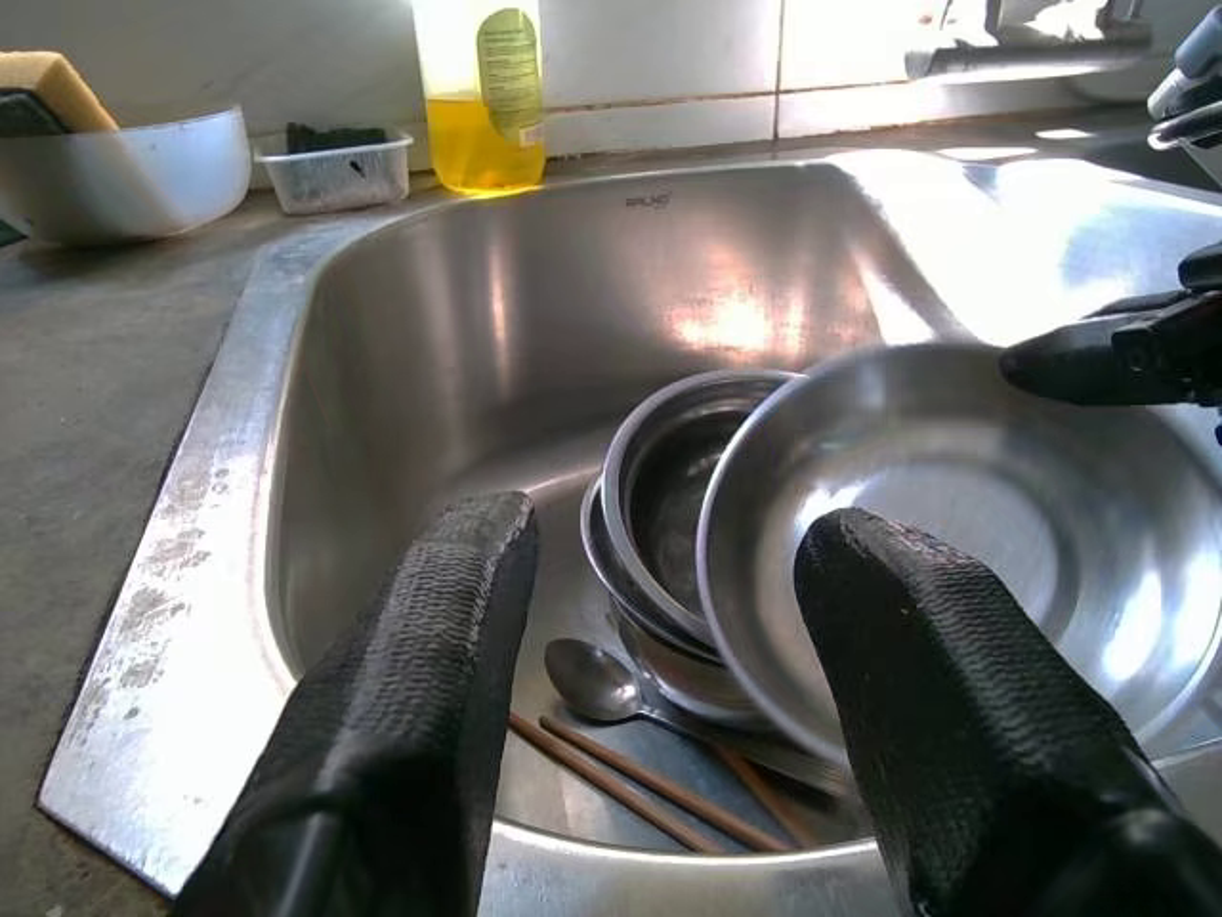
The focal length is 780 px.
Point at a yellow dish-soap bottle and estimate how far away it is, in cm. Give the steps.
Position in the image: (478, 46)
Edges: (427, 98), (541, 92)
Size in pixels = √((541 − 427)² + (98 − 92)²) = 114 px
Physical size ≈ 6.7 cm
Distance from the camera = focal length × physical size ÷ size in pixels = 780 × 6.7 ÷ 114 = 45.8 cm
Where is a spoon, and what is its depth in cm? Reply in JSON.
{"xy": [596, 686], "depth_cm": 38.6}
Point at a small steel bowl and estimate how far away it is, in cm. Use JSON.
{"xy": [663, 453], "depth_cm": 38.8}
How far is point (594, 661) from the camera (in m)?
0.395
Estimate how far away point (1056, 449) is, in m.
0.252
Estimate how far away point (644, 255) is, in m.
0.518
